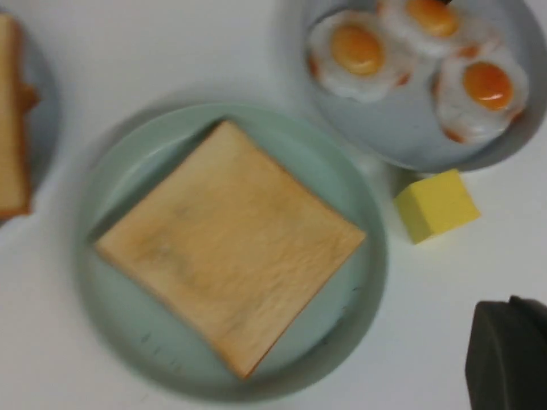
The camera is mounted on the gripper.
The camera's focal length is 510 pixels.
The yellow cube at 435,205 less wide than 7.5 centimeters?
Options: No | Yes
Yes
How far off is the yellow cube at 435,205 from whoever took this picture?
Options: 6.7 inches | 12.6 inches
12.6 inches
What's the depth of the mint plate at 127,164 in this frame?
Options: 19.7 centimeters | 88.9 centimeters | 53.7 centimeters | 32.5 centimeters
32.5 centimeters
